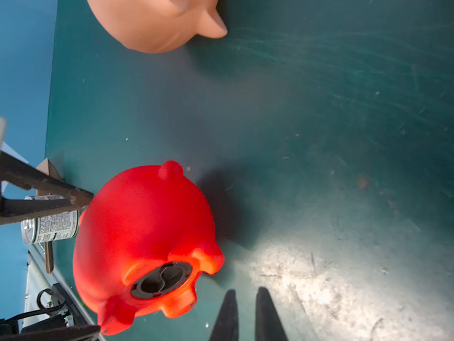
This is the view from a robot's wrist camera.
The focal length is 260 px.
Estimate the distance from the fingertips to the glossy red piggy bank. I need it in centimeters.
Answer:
About 9.1 cm.
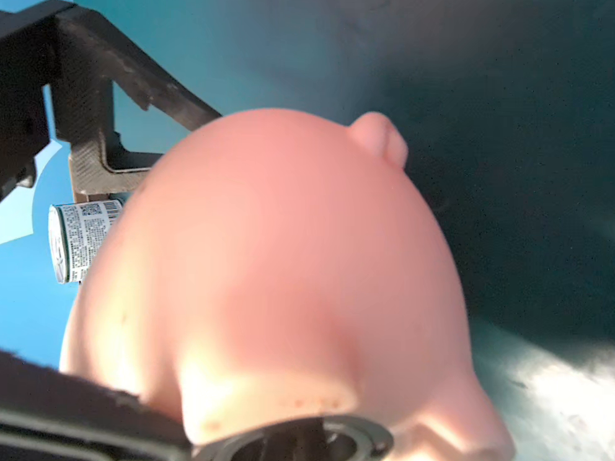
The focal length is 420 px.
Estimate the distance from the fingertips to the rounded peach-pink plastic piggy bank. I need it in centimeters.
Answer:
About 3.9 cm.
